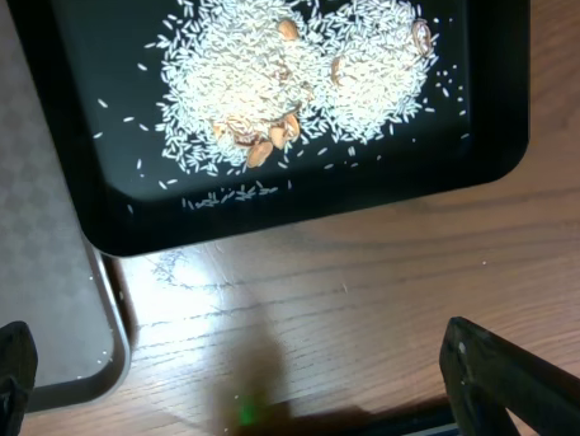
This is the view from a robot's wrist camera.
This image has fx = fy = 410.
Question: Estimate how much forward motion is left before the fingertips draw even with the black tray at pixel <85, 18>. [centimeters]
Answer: 19.9 centimeters

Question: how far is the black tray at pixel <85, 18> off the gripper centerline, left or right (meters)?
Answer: Left: 0.088 meters

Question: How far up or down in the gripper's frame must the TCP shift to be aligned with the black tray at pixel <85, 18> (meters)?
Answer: Up: 0.071 meters

